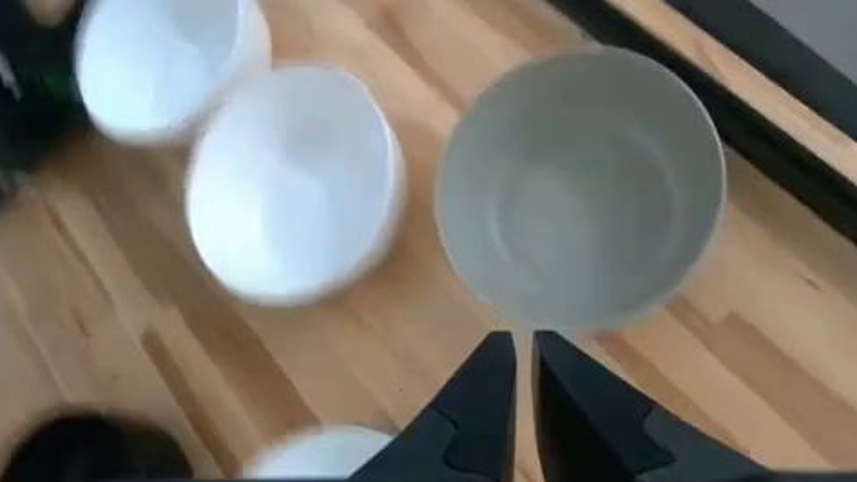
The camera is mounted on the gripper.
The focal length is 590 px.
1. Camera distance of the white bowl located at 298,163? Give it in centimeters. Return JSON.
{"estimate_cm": 45.2}
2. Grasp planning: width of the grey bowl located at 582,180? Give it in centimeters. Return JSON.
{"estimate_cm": 16.2}
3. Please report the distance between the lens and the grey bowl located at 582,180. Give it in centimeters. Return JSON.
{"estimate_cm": 38.7}
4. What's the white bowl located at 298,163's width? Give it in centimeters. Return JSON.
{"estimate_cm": 15.6}
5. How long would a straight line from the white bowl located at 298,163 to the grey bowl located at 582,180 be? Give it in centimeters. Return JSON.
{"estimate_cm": 21.7}
